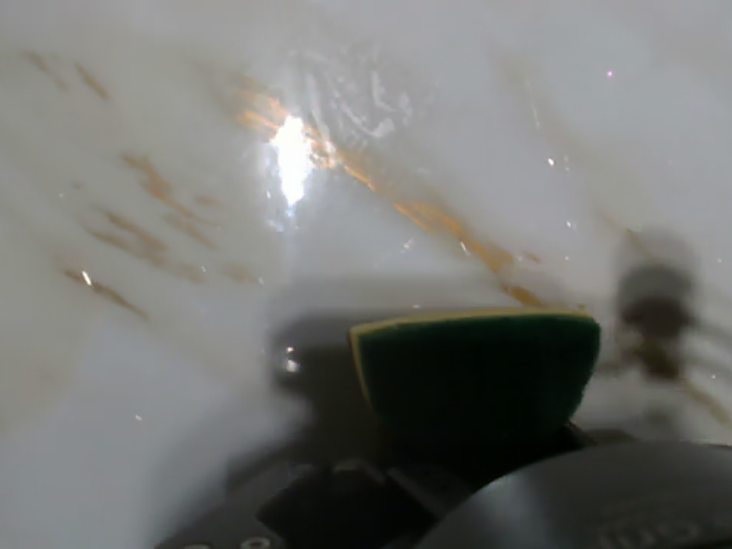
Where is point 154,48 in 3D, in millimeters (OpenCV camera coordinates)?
(-66, -70, 215)

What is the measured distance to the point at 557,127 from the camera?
225mm

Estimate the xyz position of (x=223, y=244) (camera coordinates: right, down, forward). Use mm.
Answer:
(-45, -9, 219)

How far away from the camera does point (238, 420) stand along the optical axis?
22.2 cm

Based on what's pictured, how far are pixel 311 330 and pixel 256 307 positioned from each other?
19 millimetres

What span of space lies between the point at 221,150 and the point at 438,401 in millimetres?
111

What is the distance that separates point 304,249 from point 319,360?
3.6 cm

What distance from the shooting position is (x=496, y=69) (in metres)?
0.22

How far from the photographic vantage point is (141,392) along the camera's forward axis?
0.22 metres

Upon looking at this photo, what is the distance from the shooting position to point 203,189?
0.22 meters

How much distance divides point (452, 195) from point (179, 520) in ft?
0.45

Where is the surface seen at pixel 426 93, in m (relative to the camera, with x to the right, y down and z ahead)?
(0.019, -0.058, 0.221)

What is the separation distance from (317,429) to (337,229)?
0.214 feet

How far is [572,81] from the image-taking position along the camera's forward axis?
22.5 centimetres

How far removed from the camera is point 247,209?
21.9cm

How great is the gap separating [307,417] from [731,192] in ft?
0.52

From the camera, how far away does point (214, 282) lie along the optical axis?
0.719 feet

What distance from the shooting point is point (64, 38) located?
0.21 m
